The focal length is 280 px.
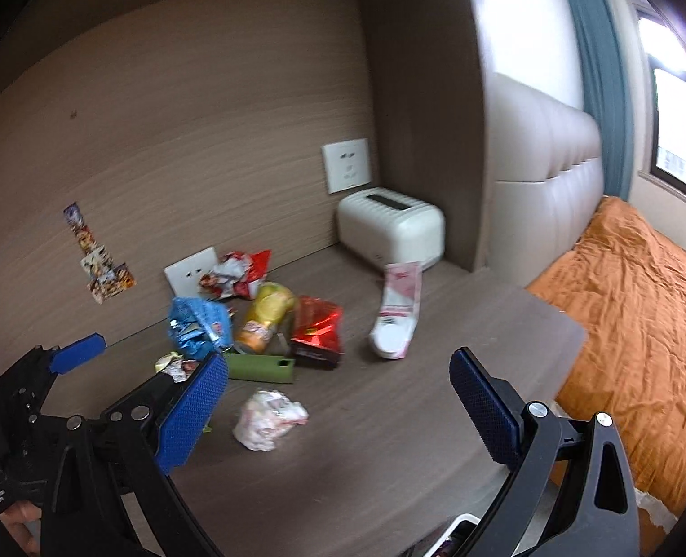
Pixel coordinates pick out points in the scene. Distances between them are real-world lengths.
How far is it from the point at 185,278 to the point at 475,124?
47.2cm

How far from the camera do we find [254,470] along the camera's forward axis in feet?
0.660

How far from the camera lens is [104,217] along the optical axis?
10.85 inches

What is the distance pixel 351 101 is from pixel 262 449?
507 millimetres

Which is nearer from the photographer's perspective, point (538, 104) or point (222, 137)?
point (222, 137)

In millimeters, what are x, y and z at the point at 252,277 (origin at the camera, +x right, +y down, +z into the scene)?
(-135, -1, 397)

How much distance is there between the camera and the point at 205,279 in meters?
0.375

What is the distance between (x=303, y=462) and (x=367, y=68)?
0.570 metres

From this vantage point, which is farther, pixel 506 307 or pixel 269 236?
pixel 269 236

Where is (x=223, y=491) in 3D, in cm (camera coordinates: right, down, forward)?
(-10.9, 19.8, 18.1)

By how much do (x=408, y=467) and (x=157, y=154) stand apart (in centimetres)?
46.7

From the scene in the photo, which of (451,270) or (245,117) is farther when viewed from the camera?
(451,270)

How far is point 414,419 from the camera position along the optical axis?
9.22 inches

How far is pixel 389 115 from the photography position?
1.334 feet

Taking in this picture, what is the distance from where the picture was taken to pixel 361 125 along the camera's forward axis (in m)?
0.435

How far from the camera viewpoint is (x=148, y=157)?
0.924ft

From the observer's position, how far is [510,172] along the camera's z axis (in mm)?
490
